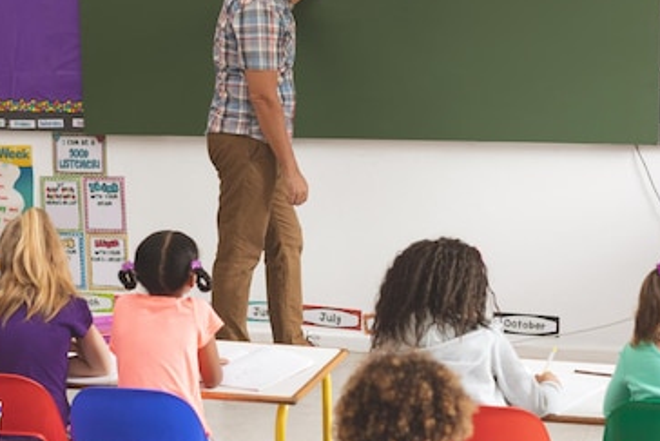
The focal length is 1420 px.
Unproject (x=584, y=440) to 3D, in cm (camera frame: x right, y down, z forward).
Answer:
(88, 76, 490)

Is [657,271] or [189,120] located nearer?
[657,271]

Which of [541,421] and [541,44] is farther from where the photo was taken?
[541,44]

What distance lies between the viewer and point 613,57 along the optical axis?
563 centimetres

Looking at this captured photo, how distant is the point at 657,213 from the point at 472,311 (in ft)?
9.54

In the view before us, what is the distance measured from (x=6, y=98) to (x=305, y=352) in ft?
10.00

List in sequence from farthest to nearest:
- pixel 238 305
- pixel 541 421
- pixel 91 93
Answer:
pixel 91 93, pixel 238 305, pixel 541 421

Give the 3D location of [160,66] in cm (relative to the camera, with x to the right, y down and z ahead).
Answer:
(-73, -67, 611)

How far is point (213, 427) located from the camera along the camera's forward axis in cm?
503

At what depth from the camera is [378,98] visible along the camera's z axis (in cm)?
589

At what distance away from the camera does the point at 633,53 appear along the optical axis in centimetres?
561

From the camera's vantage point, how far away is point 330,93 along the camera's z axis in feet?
19.5

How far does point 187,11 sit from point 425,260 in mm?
3205

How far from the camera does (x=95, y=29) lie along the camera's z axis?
6154mm

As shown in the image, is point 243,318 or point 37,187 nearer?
point 243,318

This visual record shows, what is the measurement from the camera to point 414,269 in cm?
309

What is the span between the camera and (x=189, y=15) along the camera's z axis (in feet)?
19.8

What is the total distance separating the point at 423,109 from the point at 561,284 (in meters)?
0.93

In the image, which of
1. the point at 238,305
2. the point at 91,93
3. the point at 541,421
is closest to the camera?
the point at 541,421

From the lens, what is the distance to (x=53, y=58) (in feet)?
20.6

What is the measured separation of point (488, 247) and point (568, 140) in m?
0.58

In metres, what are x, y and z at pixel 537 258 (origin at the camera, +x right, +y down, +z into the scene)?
(0.87, 0.16, 5.94)

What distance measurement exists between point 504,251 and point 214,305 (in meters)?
1.37
